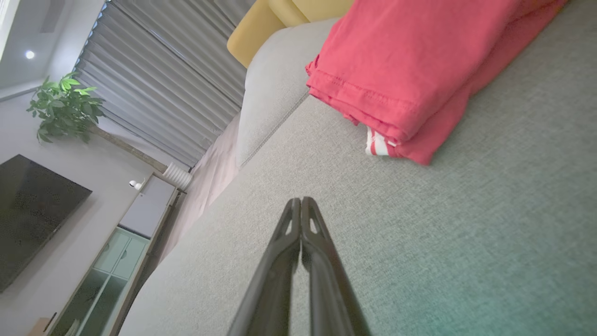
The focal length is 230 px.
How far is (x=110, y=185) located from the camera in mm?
2686

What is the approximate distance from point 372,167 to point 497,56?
10.4cm

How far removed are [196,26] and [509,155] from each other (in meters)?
3.843

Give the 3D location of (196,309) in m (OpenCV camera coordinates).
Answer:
(-0.121, 0.145, 0.267)

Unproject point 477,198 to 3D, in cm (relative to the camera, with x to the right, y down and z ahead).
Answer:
(9.7, 0.6, 12.2)

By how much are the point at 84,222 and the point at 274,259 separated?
302.4cm

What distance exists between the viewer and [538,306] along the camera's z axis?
3.49 inches

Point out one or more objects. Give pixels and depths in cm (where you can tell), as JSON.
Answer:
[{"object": "red jersey", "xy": [419, 70], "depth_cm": 14.4}, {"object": "dark screen", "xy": [28, 215]}, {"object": "cabinet", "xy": [117, 252], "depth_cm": 196.9}, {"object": "plant", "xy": [65, 107], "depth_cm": 251.8}]

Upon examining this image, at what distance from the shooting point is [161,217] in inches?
100.12

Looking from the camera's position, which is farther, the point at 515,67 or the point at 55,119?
the point at 55,119

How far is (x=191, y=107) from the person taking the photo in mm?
3538

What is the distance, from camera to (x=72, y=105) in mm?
2588

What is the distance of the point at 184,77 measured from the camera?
3297mm

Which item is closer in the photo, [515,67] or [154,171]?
[515,67]

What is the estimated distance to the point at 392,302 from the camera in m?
0.128

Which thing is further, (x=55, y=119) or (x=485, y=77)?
(x=55, y=119)

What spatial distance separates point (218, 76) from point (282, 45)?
264.4cm

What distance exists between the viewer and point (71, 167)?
2489 millimetres
